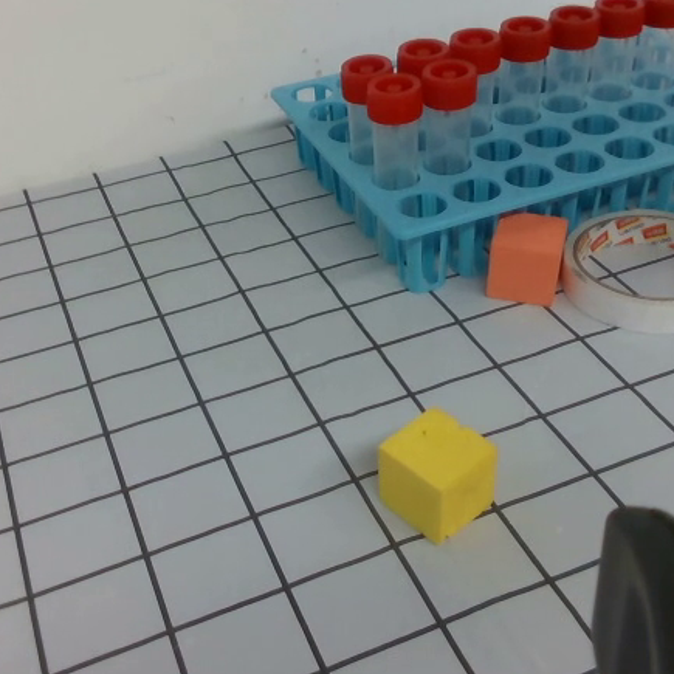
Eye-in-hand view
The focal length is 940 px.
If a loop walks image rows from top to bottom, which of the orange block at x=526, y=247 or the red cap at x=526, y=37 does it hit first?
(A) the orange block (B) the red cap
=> B
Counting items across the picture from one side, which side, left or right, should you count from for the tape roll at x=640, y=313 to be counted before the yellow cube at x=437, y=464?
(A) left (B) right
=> B
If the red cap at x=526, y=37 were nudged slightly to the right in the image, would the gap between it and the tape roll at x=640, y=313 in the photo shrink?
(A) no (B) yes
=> B
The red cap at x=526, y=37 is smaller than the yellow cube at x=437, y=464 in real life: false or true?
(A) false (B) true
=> B
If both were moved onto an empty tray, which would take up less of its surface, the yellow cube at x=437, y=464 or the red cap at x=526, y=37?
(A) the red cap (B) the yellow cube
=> A
